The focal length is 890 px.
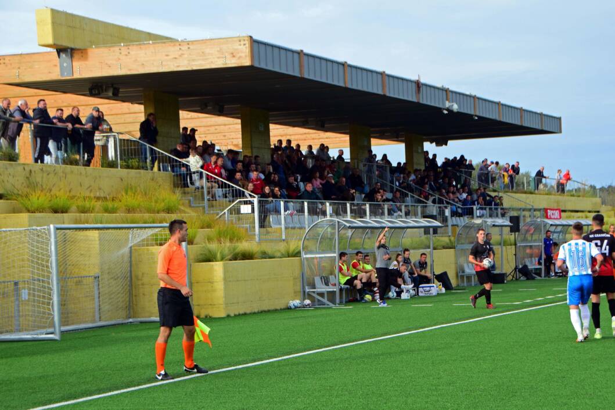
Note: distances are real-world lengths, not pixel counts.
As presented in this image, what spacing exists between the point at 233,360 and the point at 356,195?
70.4 ft

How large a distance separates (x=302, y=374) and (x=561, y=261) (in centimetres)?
464

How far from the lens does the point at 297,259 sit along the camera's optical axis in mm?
23062

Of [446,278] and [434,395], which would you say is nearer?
[434,395]

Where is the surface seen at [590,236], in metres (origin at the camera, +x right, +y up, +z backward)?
(4.43, -0.49, -13.91)

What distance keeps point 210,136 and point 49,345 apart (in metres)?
32.5

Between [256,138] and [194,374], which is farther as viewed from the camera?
[256,138]

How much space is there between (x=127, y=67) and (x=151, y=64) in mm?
813

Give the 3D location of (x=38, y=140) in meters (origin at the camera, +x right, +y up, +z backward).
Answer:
(-6.76, 1.62, -22.31)

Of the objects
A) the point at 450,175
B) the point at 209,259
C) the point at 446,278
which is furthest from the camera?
the point at 450,175

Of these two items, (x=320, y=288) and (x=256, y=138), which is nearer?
(x=320, y=288)

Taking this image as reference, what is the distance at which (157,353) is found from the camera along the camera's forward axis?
10703 mm

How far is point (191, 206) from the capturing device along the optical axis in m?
25.4

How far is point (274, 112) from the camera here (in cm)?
3741

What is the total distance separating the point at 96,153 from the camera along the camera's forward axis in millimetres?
24391

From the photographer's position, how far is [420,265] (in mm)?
27328

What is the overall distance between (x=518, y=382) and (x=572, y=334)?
4.73 metres

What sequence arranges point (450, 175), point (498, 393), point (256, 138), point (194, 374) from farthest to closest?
1. point (450, 175)
2. point (256, 138)
3. point (194, 374)
4. point (498, 393)

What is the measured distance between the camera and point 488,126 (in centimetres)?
4472

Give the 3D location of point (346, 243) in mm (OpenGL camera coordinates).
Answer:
(1108, -1083, -24953)

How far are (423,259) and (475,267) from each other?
21.5 ft

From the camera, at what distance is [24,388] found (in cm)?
1062

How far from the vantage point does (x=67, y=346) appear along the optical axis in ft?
50.4
